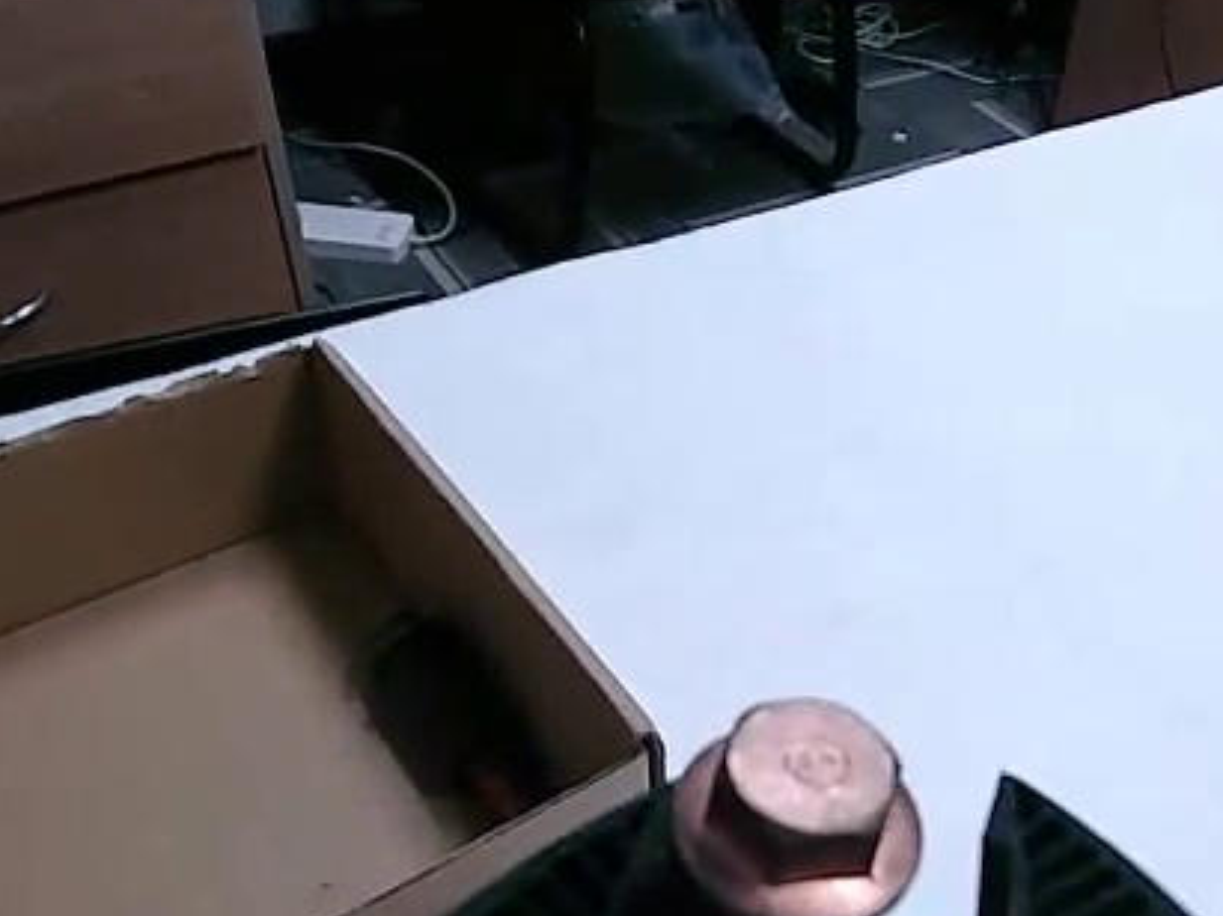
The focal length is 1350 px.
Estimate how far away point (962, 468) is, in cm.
37.5
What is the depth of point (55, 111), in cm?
83.4
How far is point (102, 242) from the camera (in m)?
0.899
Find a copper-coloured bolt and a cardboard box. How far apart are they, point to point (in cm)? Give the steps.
Copper-coloured bolt: at (795, 819), depth ≈ 10.6 cm
Cardboard box: at (129, 822), depth ≈ 27.8 cm
Difference in the image plane ≈ 13.5 cm
Depth difference = 27.8 − 10.6 = 17.2 cm
Straight-line distance = √(difference in the image plane² + depth difference²) = √(13.5² + 17.2²) = 21.9 cm
